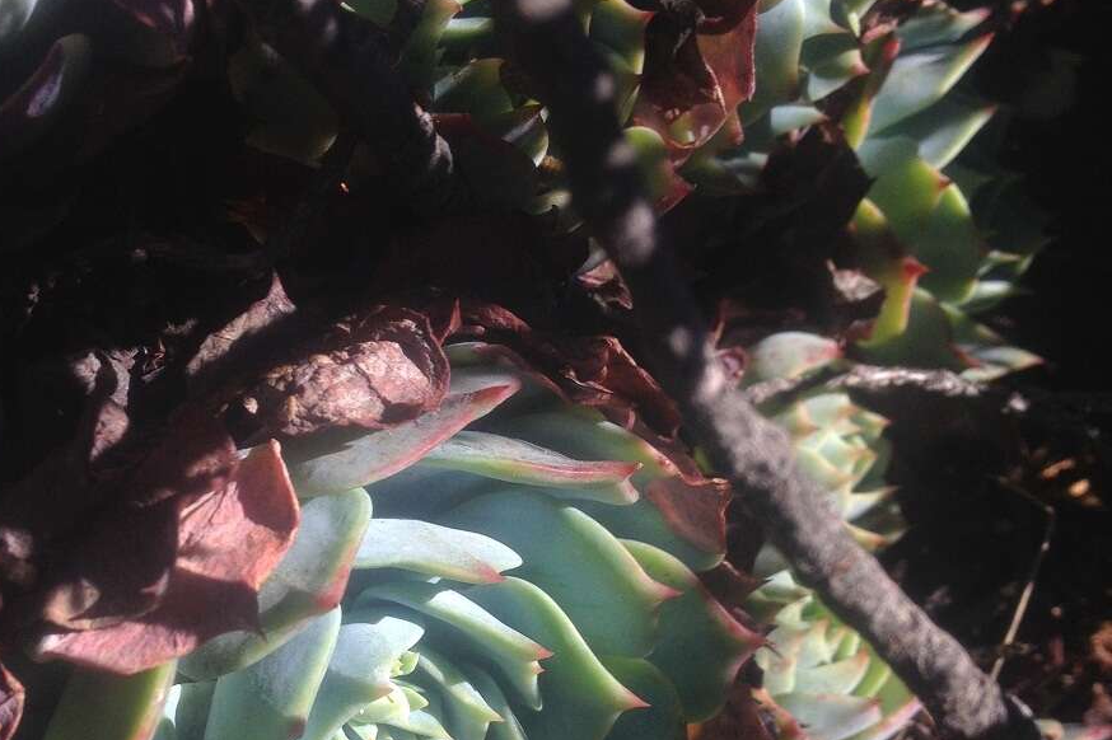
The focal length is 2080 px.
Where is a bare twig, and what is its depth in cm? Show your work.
Pixel: (869, 384)
Edge pixels: (744, 389), (986, 387)
Size in the image = √((986 - 744)² + (389 - 387)²) = 242 px
Physical size ≈ 5.0 cm
Depth = focal length · physical size / size in the image = 2080 · 5.0 / 242 = 43.0 cm
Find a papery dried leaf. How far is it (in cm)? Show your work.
Pixel: (196, 571)
Edge pixels: (94, 665), (288, 482)
Size in the image = √((288 - 94)² + (665 - 482)²) = 267 px
Physical size ≈ 3.9 cm
Depth = focal length · physical size / size in the image = 2080 · 3.9 / 267 = 30.4 cm
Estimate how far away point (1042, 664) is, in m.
0.49
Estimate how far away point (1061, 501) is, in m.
0.49
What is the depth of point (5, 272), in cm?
33.0
